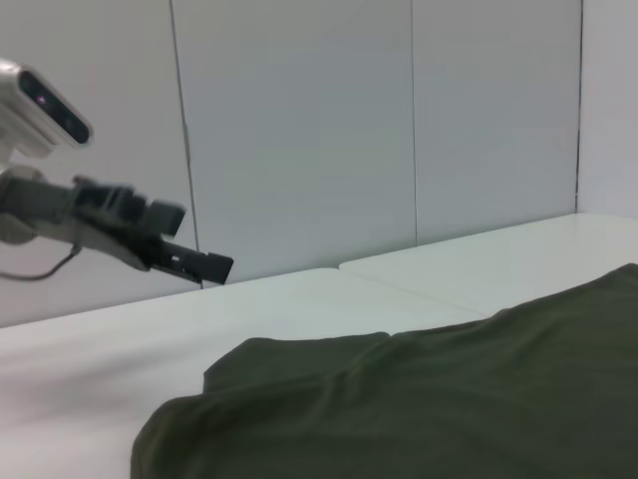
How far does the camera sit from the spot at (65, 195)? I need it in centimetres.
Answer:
Depth: 51 cm.
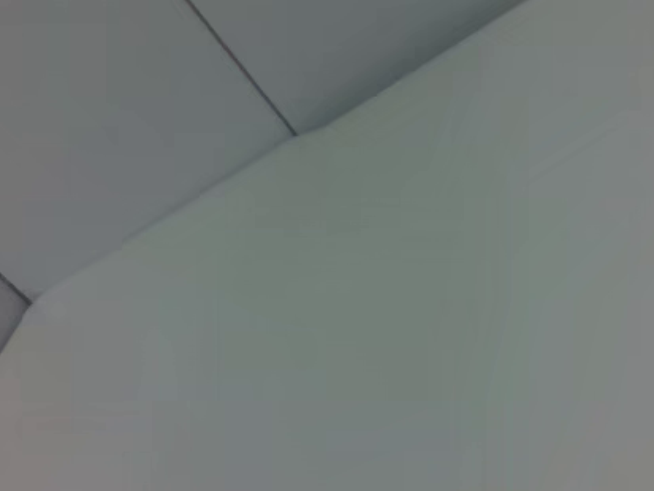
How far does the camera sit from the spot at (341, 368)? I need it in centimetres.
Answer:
Depth: 56 cm.
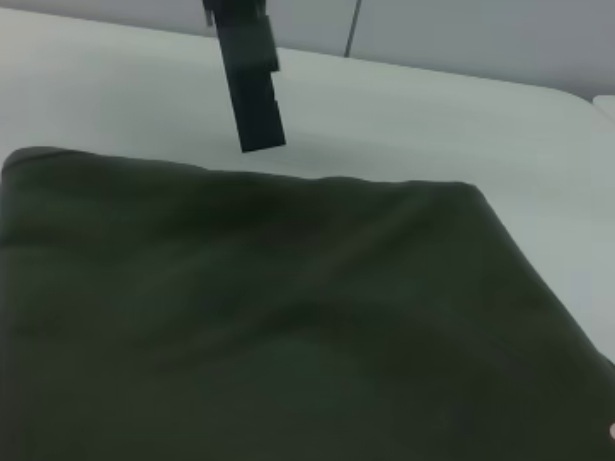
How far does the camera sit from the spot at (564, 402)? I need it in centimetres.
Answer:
Depth: 41 cm.
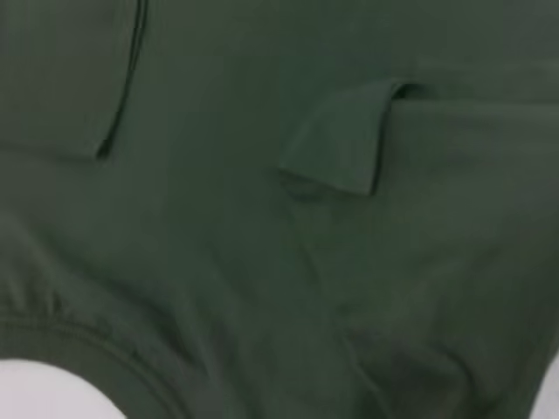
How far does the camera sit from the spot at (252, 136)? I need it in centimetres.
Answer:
Depth: 31 cm.
